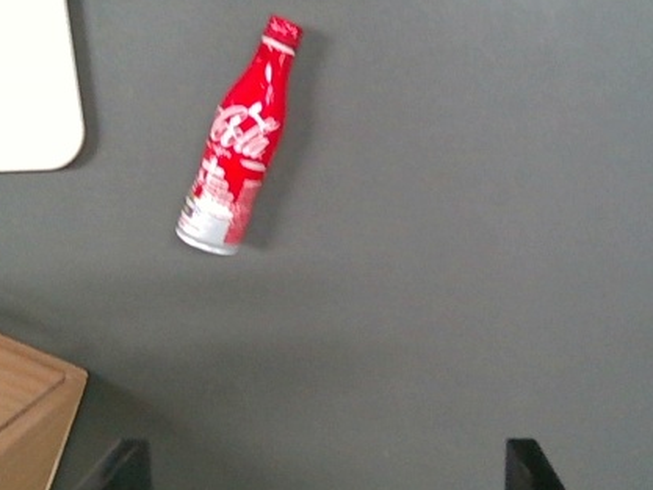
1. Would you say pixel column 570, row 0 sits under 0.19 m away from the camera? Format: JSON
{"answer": false}
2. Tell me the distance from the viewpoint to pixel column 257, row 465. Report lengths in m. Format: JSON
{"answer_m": 0.580}
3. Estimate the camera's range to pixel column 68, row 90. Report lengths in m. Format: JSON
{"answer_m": 0.513}
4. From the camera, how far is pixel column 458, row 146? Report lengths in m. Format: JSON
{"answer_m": 0.492}
